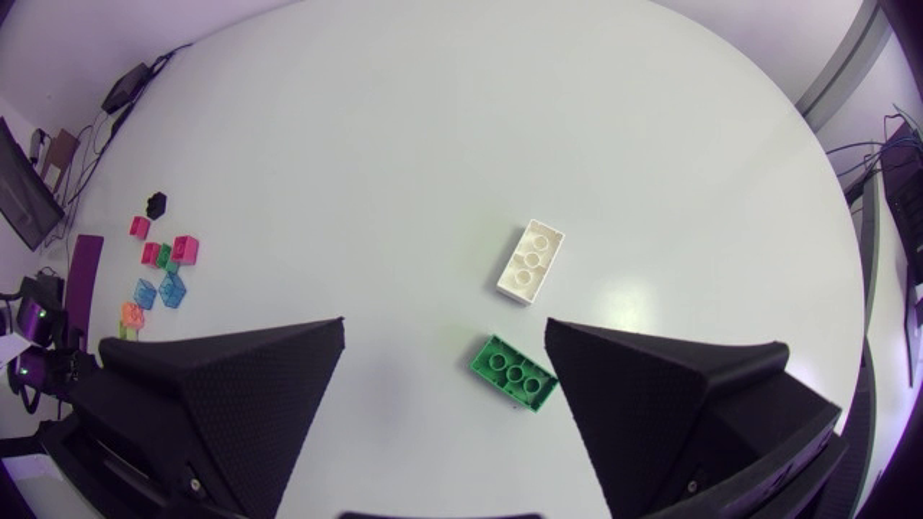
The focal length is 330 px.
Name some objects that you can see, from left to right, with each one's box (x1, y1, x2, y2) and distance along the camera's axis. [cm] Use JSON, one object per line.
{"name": "blue plastic block", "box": [159, 272, 186, 309], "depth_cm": 28.6}
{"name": "pink plastic block", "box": [170, 235, 199, 265], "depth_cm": 30.4}
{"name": "green toy brick", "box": [470, 336, 558, 412], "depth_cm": 23.2}
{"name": "white toy brick", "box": [496, 219, 564, 304], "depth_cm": 25.7}

